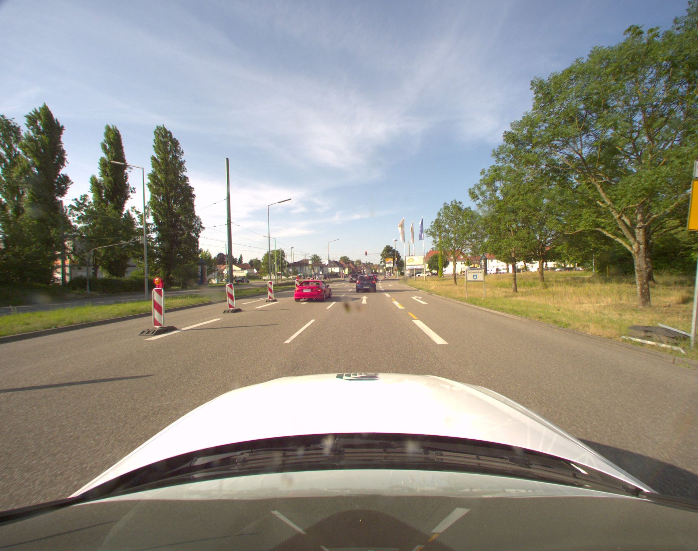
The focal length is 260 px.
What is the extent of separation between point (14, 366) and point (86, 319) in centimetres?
451

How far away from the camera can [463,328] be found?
7.13 m

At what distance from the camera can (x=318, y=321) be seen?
8467 millimetres

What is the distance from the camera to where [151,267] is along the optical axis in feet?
160

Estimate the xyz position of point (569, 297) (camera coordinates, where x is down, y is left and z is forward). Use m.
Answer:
(1.13, -10.52, 12.71)

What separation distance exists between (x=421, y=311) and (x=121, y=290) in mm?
36042

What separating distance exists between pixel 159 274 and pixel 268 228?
4046 centimetres

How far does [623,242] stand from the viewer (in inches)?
396

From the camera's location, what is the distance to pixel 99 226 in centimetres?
2659

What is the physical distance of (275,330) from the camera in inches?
283

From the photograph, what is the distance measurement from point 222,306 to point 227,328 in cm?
609

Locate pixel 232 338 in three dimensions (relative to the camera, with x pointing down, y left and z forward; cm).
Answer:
(152, 290, 625)

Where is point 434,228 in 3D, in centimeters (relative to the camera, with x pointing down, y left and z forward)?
(-519, -924, 2982)

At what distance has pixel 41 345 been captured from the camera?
19.3 ft

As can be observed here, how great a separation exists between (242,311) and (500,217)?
1561cm

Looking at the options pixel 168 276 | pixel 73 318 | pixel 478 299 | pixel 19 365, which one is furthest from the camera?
pixel 168 276

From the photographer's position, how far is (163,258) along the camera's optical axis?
46.8m

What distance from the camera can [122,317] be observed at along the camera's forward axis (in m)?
9.17

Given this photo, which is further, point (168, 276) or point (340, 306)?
point (168, 276)

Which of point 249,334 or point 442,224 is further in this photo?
point 442,224

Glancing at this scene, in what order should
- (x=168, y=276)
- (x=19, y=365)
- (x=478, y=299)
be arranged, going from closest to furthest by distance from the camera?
(x=19, y=365) < (x=478, y=299) < (x=168, y=276)

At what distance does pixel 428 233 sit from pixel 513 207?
1467cm

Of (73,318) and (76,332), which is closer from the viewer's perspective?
(76,332)
